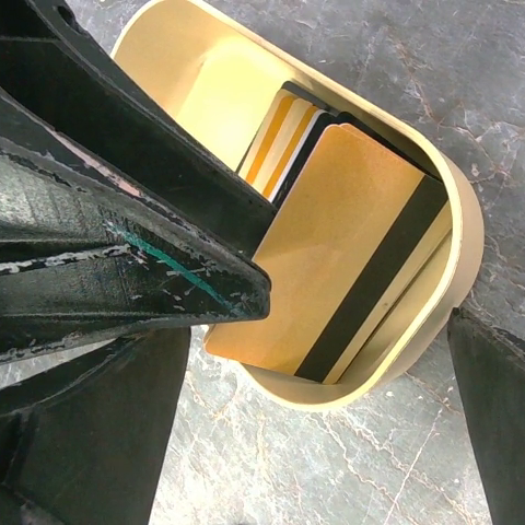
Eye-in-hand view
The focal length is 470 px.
Sideways adjustment for the tan oval tray at column 207, row 68? No need to be exact. Reply in plain English. Answer: From here, 2 inches left.
What's the forward offset of the tan oval tray at column 207, row 68 from the fingertips along the tool axis? No need to be exact. Reply in plain English. Answer: 6 inches along the approach axis.
